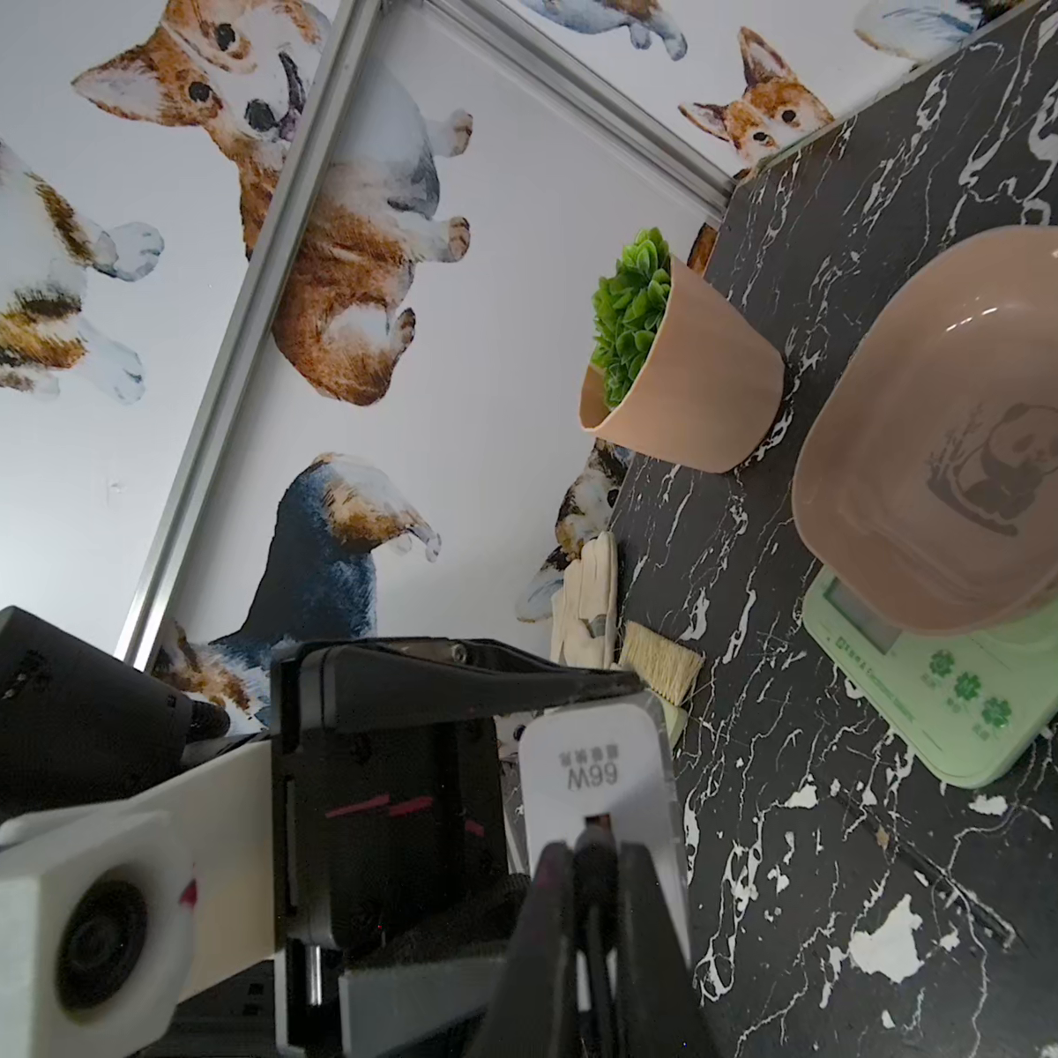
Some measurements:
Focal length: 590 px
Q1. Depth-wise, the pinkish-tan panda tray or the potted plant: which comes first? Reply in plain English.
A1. The pinkish-tan panda tray is closer.

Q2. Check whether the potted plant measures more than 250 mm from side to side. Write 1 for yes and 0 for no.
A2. 0

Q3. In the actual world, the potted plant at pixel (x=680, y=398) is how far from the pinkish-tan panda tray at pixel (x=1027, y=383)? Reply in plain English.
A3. About 214 mm.

